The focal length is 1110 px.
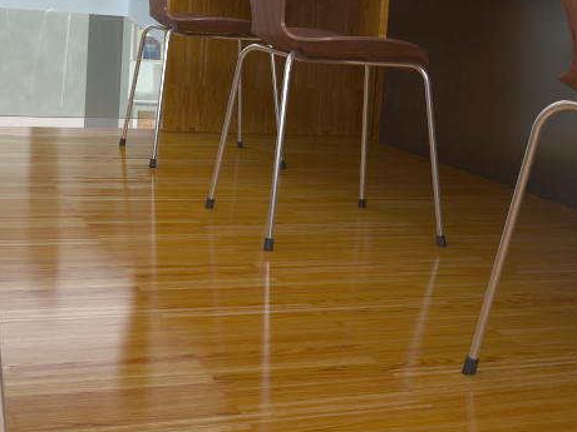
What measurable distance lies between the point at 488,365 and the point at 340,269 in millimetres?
525

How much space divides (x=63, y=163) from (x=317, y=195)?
27.7 inches

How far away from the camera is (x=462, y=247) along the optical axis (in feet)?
7.22

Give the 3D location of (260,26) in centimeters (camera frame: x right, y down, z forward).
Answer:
(-6, -38, 224)

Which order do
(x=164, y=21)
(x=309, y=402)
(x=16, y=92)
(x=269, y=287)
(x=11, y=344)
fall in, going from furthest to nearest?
(x=16, y=92), (x=164, y=21), (x=269, y=287), (x=11, y=344), (x=309, y=402)

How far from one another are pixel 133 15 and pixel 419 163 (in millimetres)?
1080

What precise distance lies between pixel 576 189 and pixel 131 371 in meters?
1.64

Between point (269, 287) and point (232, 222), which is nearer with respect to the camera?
point (269, 287)

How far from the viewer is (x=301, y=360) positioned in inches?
57.2

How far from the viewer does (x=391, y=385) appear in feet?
4.51

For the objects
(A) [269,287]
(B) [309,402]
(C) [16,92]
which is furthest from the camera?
(C) [16,92]

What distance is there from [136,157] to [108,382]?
185cm

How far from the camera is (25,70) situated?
3.59 metres

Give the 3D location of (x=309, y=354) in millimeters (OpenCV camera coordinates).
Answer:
(28, 181, 1474)

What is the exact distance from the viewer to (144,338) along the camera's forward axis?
1509 mm

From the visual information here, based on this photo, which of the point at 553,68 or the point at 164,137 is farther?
the point at 164,137

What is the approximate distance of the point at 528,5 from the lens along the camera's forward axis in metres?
2.92

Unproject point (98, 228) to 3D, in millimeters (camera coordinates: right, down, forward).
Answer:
(-360, 22, 2177)

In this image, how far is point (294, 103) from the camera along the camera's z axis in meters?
3.88

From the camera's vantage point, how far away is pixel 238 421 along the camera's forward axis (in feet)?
4.05

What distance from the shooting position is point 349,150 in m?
3.57

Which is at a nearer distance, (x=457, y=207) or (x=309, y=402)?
(x=309, y=402)

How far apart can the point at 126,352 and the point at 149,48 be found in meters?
2.41
